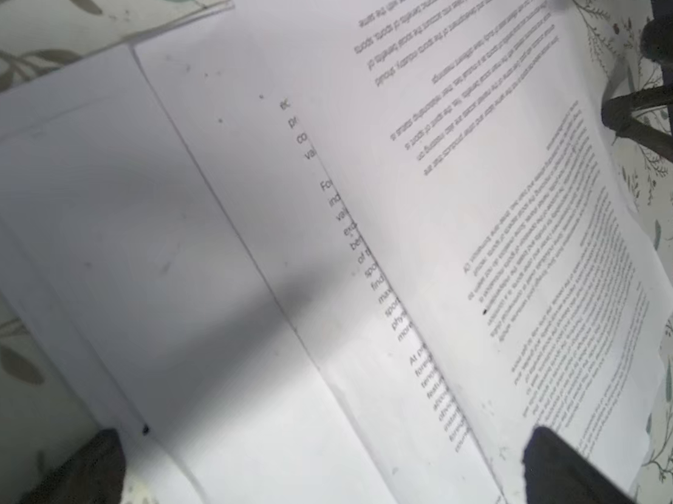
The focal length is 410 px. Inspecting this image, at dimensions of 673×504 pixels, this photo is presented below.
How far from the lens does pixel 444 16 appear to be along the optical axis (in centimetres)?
17.0

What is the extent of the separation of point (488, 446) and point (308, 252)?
0.399 ft

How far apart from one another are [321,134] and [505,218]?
0.108 metres

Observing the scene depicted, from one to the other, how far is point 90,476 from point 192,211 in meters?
0.059

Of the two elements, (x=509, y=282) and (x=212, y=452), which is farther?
(x=509, y=282)

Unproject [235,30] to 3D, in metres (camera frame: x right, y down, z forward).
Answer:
(-0.030, -0.061, 0.115)

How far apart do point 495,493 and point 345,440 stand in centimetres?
9.2

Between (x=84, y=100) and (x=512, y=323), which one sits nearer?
(x=84, y=100)

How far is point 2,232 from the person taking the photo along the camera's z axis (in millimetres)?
85

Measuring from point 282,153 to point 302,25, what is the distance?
0.135 ft

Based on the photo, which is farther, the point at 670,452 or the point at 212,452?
the point at 670,452

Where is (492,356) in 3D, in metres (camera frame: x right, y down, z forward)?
(0.069, 0.043, 0.188)

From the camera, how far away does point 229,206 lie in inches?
4.54

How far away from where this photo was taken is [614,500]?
0.076 m

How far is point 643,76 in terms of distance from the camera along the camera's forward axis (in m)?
0.311

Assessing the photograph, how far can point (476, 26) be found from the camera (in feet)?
0.602

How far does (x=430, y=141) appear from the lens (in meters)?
0.164

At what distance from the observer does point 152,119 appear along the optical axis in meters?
0.102

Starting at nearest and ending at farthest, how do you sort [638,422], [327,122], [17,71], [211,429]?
[17,71] < [211,429] < [327,122] < [638,422]

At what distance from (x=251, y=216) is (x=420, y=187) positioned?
73 mm

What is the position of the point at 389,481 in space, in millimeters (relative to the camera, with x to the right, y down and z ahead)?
(19, 75, 152)

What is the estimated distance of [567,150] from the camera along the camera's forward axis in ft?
0.766

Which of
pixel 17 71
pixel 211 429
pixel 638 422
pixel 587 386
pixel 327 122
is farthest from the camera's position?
pixel 638 422
